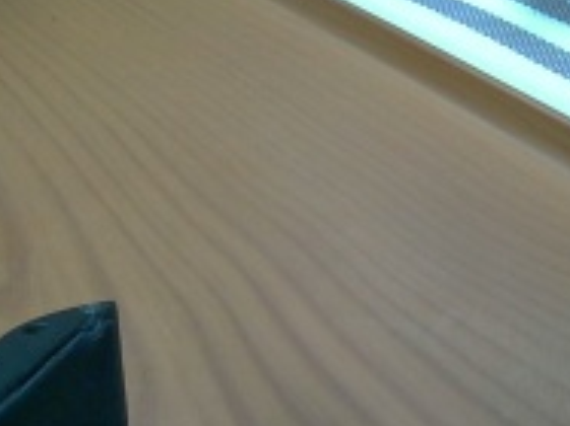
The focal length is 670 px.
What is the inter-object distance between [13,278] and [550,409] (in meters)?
0.15

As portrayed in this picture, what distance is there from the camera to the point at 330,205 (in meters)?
0.20

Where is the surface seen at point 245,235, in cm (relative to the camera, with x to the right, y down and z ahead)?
(-1.1, 0.7, 19.5)

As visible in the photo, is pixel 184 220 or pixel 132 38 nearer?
pixel 184 220

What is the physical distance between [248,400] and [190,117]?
4.25 inches

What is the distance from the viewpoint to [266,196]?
20.3 centimetres

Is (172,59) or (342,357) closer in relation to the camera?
(342,357)

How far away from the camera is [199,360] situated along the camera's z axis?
0.17 meters

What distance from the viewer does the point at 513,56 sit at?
223 millimetres

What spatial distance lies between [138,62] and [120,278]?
98 millimetres

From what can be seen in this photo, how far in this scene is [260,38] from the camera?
9.94 inches

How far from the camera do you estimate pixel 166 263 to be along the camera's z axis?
19.5 centimetres

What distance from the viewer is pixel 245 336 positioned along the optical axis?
0.17m

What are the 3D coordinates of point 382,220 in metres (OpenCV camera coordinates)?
(0.028, 0.002, 0.186)

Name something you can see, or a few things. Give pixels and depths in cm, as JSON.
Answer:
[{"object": "tray", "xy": [239, 260], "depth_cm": 19.0}]

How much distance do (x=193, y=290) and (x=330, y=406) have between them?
5.4 centimetres

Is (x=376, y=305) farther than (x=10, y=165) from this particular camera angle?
No

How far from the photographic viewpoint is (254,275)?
0.607 feet
